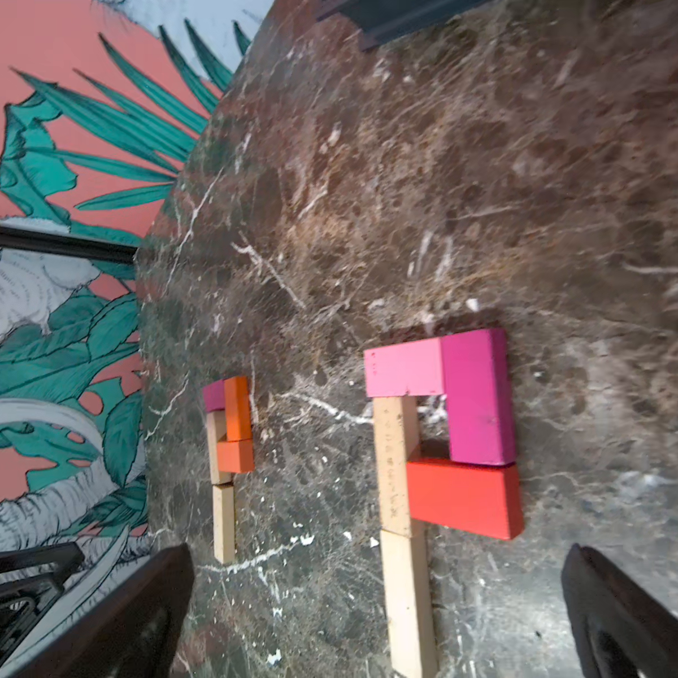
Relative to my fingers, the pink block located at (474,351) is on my right.
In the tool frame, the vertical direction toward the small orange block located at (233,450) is down.
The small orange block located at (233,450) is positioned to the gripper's left.
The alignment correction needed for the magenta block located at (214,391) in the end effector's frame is 7.1 in to the left and 5.7 in down.
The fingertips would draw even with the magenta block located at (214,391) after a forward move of 11.8 in.
